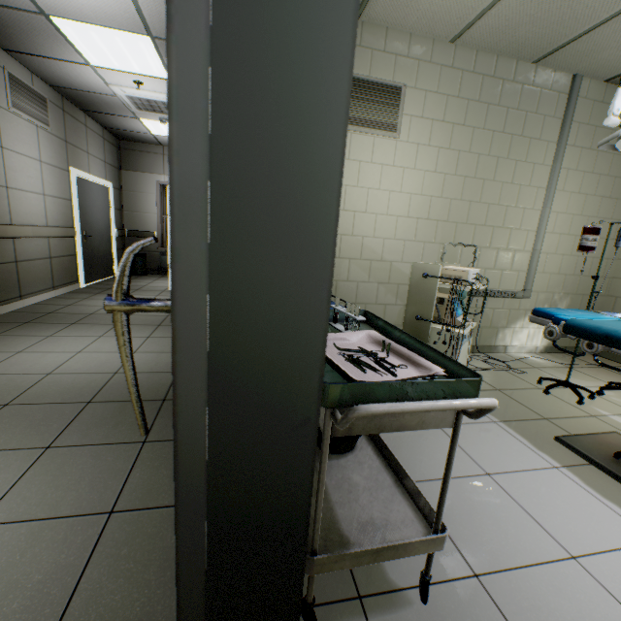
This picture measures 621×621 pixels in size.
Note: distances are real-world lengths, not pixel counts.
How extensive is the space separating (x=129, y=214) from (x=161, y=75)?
4.80m

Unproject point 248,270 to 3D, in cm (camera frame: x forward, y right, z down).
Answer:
(56, -11, -7)

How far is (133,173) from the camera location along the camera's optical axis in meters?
7.94

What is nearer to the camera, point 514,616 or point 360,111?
point 514,616

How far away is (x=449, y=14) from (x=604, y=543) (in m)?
3.90

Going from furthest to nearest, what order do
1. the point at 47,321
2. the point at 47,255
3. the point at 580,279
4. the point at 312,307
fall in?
the point at 47,255
the point at 580,279
the point at 47,321
the point at 312,307

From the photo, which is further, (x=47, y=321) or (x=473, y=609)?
(x=47, y=321)

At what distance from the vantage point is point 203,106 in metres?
0.48

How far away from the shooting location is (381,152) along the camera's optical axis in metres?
3.23

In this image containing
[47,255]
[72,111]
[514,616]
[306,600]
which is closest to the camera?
[306,600]

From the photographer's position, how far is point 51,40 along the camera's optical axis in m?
3.63

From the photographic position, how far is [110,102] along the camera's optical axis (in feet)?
17.5

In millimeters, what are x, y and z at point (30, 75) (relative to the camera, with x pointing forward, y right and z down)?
(4477, -4036, -3392)

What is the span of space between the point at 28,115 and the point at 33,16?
5.64 ft

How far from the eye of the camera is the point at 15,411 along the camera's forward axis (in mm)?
2059

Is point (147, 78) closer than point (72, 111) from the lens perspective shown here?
Yes

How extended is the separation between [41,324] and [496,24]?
5756 mm

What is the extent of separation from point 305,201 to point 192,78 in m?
0.25

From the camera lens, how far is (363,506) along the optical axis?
1.24m

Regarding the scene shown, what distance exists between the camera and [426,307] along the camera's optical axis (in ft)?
7.87

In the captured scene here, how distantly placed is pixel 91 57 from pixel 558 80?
18.3ft

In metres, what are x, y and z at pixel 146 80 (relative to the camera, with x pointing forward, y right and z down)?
(4.42, -2.34, -3.28)

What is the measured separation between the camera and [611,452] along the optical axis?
6.87 feet
